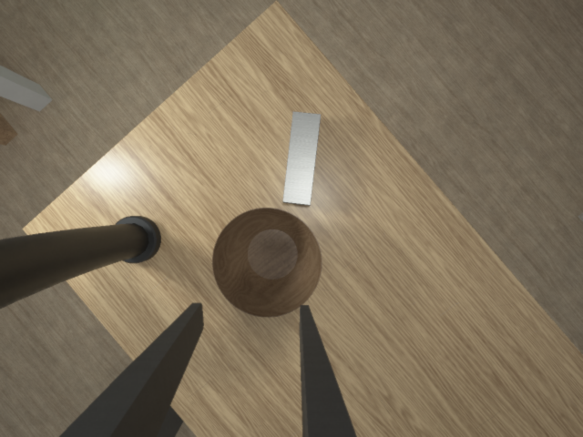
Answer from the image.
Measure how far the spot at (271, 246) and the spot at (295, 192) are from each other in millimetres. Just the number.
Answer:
115
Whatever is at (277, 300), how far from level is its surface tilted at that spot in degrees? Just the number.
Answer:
65
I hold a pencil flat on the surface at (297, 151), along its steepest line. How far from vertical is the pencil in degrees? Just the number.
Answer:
90
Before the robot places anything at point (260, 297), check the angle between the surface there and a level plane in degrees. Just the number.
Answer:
62
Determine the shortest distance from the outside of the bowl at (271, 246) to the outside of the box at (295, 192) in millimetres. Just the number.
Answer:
20
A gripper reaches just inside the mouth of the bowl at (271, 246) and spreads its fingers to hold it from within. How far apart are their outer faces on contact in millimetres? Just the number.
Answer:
171
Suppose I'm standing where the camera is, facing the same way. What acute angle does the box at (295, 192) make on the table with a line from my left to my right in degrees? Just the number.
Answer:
83
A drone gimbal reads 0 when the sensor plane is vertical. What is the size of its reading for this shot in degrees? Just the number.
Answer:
88
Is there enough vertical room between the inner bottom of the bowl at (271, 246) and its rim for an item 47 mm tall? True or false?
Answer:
true
